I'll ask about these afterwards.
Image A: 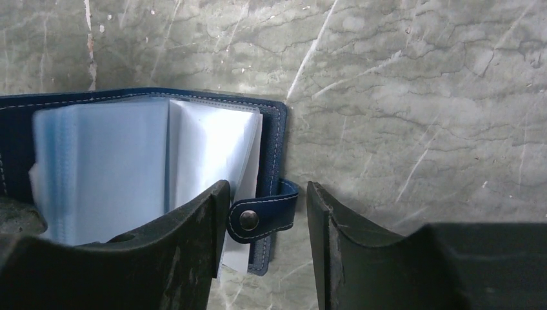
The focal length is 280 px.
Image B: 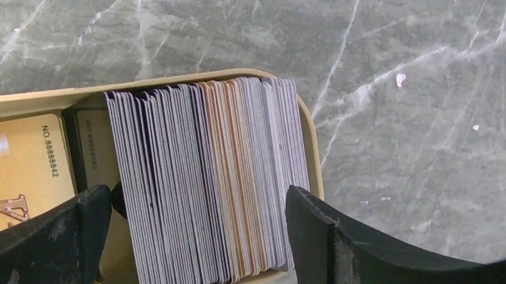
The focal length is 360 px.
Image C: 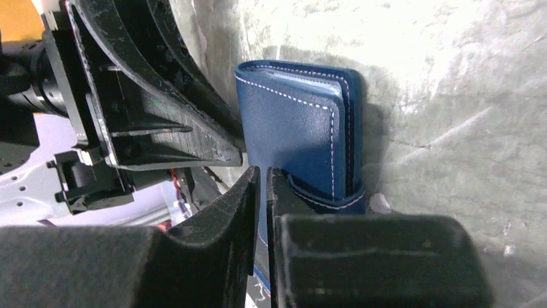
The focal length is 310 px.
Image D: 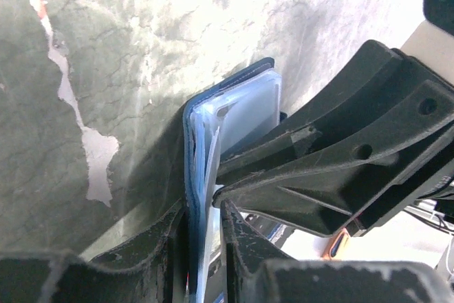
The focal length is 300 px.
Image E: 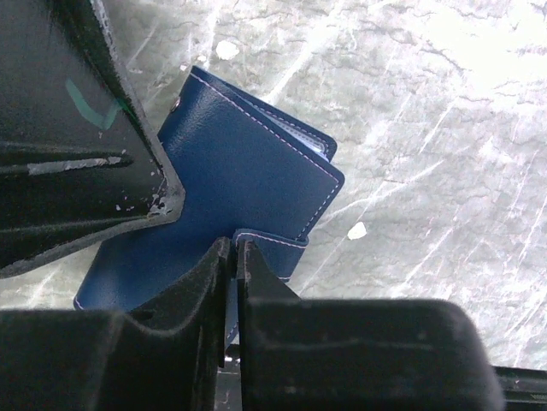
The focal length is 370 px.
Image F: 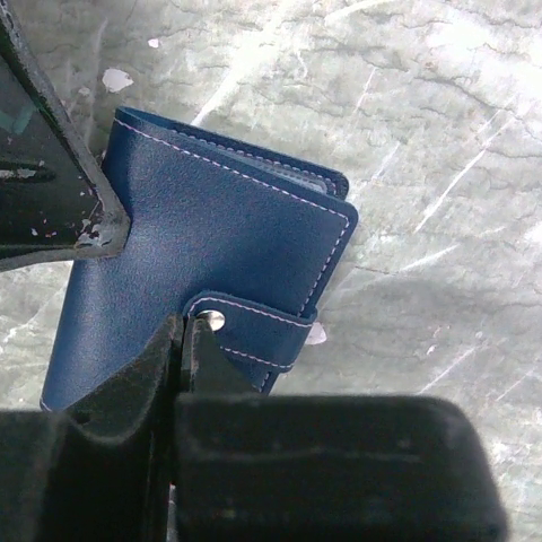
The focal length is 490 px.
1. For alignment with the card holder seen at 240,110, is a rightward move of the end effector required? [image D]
Yes.
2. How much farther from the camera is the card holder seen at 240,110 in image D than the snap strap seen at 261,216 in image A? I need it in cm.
3.7 cm.
